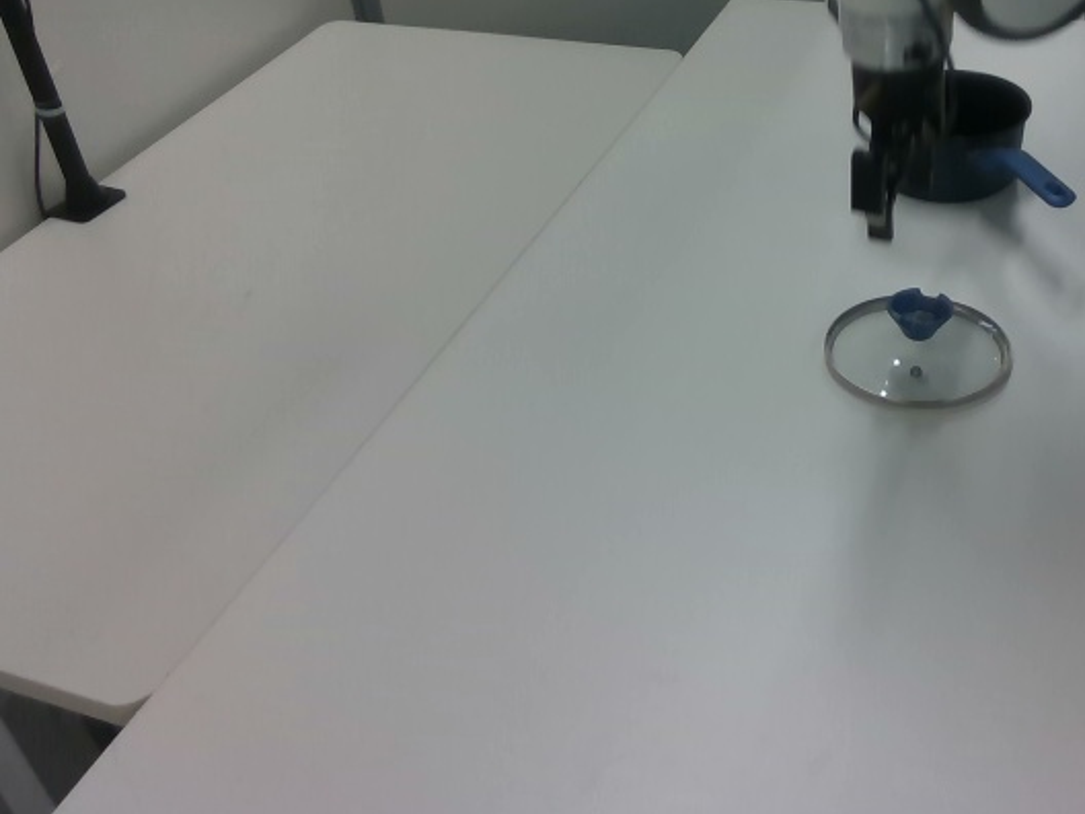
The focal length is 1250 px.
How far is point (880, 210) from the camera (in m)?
1.047
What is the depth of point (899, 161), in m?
1.055
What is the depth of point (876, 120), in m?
1.032
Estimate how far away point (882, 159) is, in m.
1.020
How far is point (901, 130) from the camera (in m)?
1.045
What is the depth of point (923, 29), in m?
0.966
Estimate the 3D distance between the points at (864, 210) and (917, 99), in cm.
10.1
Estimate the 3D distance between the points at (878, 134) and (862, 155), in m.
0.029
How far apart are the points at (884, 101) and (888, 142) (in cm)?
3.7
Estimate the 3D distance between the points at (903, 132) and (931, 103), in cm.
3.8
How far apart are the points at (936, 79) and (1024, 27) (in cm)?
15.5
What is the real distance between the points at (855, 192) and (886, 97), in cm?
8.2
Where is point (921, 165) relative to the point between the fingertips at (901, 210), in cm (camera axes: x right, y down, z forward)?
2.1, -4.2, 1.1
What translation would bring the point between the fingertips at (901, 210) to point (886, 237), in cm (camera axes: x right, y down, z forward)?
-2.0, 2.7, -3.8
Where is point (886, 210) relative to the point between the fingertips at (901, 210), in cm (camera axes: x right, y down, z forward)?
-2.5, 0.7, -6.6
